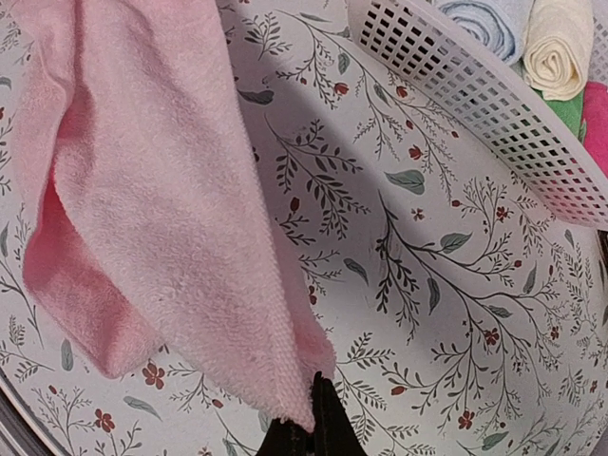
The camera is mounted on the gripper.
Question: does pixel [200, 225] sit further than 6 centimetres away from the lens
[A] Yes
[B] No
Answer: [A] Yes

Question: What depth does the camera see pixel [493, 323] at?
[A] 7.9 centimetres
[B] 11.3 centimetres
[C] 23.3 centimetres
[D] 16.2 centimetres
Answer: [C] 23.3 centimetres

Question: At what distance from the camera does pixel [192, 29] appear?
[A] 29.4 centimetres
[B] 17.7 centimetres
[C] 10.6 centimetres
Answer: [B] 17.7 centimetres

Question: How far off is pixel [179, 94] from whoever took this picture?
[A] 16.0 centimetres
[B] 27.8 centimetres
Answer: [A] 16.0 centimetres

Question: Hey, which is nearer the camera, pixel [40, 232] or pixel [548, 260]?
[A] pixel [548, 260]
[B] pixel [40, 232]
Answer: [B] pixel [40, 232]

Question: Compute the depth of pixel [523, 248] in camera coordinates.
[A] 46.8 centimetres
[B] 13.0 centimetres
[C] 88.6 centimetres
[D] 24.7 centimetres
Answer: [D] 24.7 centimetres

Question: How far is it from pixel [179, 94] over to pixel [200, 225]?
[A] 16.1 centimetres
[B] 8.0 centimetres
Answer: [B] 8.0 centimetres

